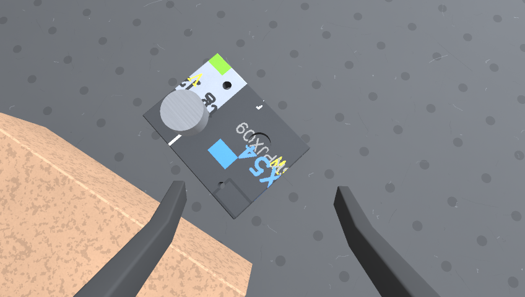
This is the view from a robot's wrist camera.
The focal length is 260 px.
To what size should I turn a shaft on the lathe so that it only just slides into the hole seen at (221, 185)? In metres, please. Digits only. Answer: 0.005
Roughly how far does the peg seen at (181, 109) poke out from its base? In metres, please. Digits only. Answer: 0.015
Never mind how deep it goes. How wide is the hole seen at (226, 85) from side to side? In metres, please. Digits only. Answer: 0.006
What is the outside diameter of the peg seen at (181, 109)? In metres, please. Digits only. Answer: 0.028
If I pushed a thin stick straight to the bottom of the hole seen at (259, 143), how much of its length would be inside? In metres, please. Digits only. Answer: 0.006
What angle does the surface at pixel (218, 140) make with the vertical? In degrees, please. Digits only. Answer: 90
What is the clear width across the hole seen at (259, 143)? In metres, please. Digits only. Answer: 0.016
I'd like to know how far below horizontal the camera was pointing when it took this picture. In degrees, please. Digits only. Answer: 79
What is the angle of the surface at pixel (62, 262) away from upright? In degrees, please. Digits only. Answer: 90
